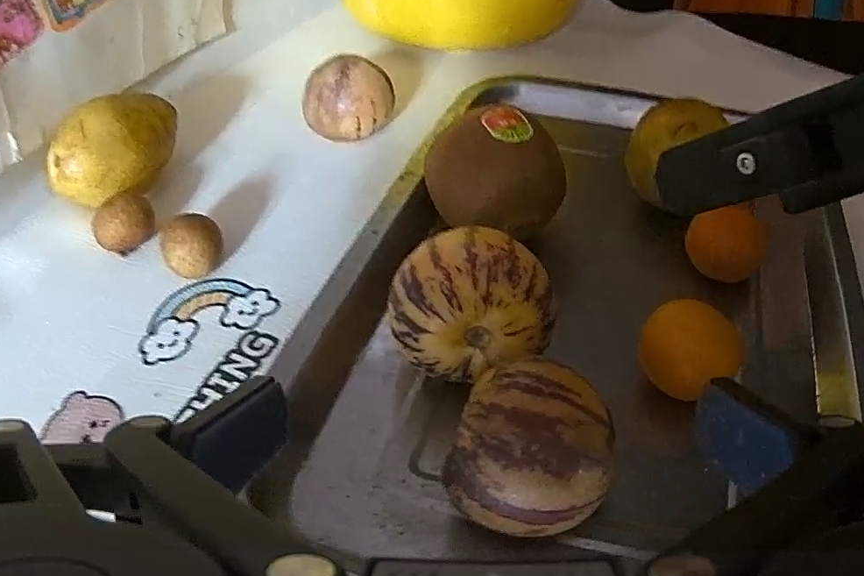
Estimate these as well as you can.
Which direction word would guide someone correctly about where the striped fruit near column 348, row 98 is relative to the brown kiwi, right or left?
left
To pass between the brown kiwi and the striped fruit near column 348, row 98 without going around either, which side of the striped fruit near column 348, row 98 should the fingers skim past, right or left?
right
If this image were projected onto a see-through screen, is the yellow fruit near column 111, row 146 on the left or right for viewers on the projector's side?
left
